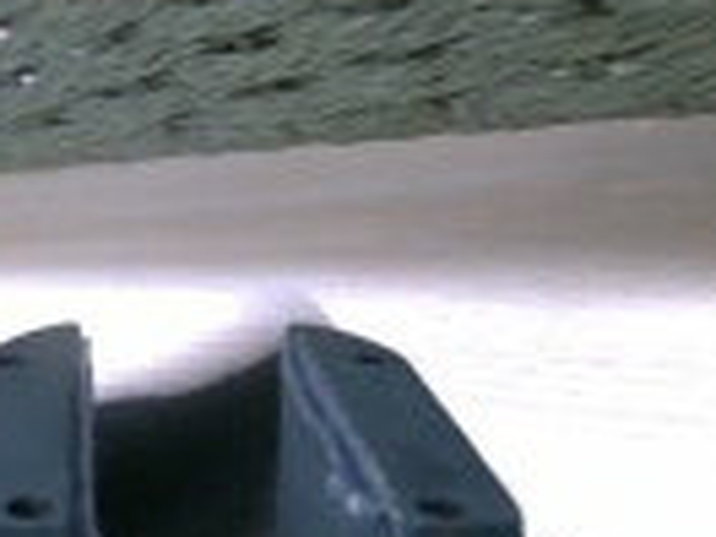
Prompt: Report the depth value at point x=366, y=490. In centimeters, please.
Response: 8.4cm

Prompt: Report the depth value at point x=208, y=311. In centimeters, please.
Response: 19.0cm

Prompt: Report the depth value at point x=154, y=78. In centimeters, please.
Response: 19.2cm

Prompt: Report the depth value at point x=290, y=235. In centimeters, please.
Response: 19.2cm

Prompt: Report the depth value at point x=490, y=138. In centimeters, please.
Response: 18.7cm

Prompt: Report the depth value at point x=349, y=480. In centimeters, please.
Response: 8.7cm

